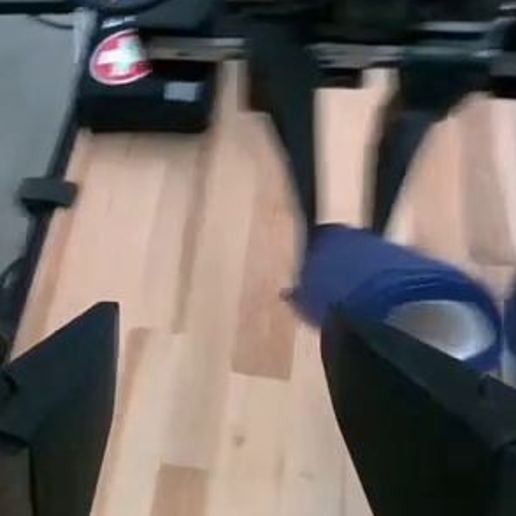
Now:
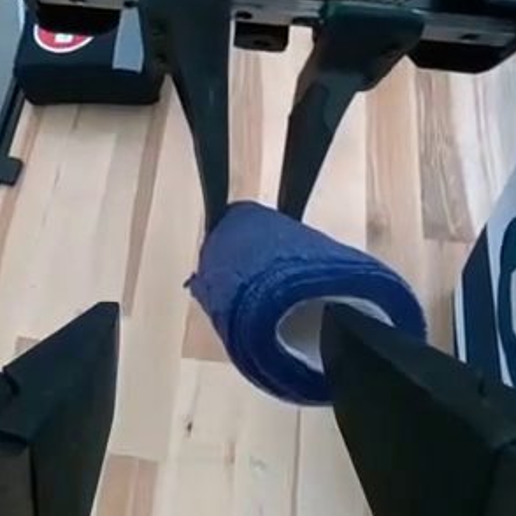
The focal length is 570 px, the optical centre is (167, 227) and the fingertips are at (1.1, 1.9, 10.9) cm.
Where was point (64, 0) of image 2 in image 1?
[171, 56]
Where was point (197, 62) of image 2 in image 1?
[295, 104]
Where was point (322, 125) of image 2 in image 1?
[401, 154]
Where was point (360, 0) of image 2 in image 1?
[433, 45]
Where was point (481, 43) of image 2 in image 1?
out of view
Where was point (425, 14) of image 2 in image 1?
[493, 54]
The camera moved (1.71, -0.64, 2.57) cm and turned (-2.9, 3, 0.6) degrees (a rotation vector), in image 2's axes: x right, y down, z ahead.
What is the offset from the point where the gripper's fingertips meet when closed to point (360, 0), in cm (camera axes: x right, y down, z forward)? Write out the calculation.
In image 1: (433, 45)
Lens distortion: too large to triangulate
Depth by eye ≈ 19.7 cm
Right of the camera = (x − centre x) × depth ÷ focal length = (360 − 167) × 19.7 ÷ 570 = 6.7 cm
Down from the camera = (y − centre y) × depth ÷ focal length = (0 − 227) × 19.7 ÷ 570 = -7.8 cm
From the fingertips = (right, down, depth) − fingertips = (6.7, -7.8, 19.7) − (1.1, 1.9, 10.9) = (5.6, -9.7, 8.8) cm
Is that point where the fingertips would close? no
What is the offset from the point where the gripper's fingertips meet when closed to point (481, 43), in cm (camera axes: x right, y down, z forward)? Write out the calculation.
In image 1: out of view, so can't triangulate
Depth by eye ≈ 20.8 cm
Right of the camera ≈ 11.6 cm
Down from the camera ≈ -6.8 cm
From the fingertips = (right, down, depth) − fingertips = (11.6, -6.8, 20.8) − (1.1, 1.9, 10.9) = (10.5, -8.7, 9.9) cm
Is that point where the fingertips would close? no
